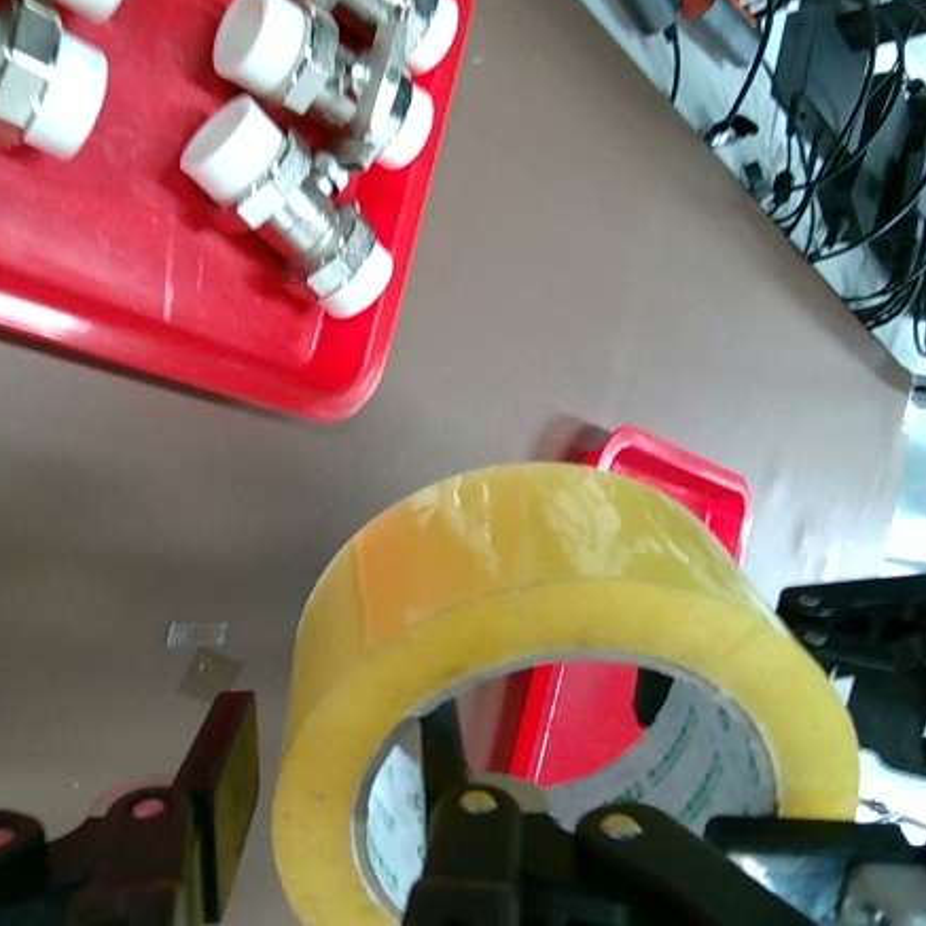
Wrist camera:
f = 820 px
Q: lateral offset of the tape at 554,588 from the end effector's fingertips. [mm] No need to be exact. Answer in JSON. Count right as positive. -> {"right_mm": 40}
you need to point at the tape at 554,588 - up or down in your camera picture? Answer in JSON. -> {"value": "up"}
